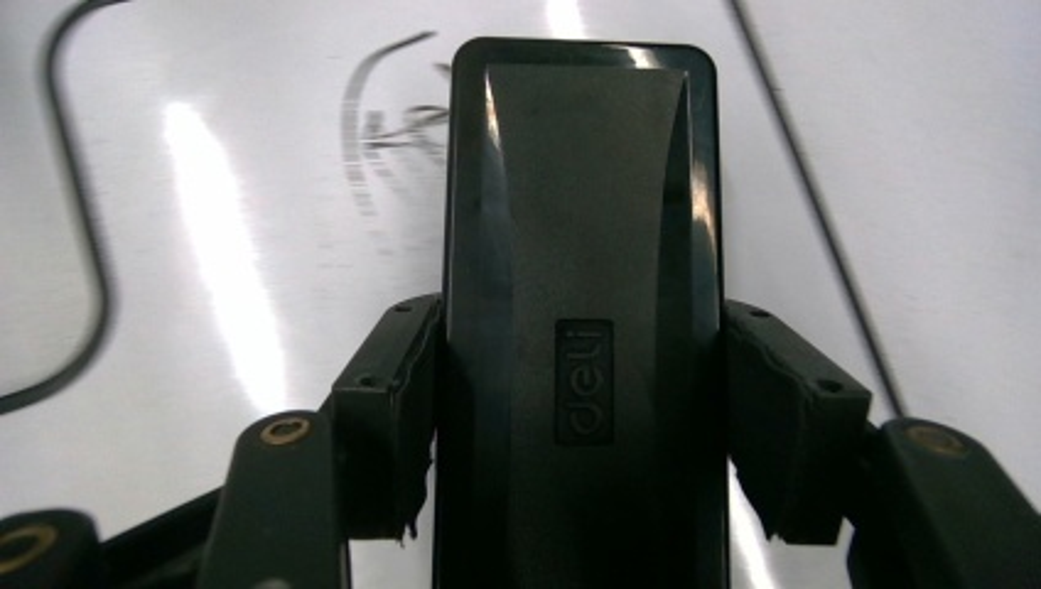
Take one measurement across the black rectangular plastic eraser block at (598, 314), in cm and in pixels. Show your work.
Actual span ≈ 4.1 cm
Opposite edges: (448, 314), (718, 314)
Apparent span = 718 − 448 = 270 px
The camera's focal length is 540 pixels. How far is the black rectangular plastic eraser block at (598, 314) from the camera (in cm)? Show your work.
Distance = focal length × actual span / apparent span = 540 × 4.1 / 270 = 8.2 cm
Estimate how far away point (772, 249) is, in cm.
12.9
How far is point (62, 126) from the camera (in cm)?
11.9
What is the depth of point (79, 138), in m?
0.118
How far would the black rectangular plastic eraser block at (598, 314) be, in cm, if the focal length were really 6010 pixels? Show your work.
Distance = focal length × actual span / apparent span = 6010 × 4.1 / 270 = 91.3 cm
